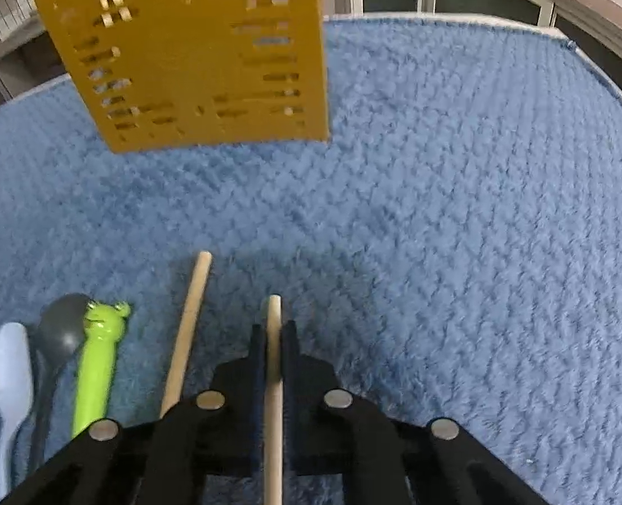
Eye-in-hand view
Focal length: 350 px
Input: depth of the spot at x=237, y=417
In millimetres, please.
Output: 73 mm
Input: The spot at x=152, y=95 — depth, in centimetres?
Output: 17.1 cm
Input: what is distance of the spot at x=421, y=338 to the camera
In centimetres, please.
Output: 13.5 cm
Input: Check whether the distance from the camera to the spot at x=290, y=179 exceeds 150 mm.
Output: yes
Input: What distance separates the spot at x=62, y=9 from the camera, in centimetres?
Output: 11.3 cm
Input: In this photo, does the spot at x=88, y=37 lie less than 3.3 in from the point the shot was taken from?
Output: no
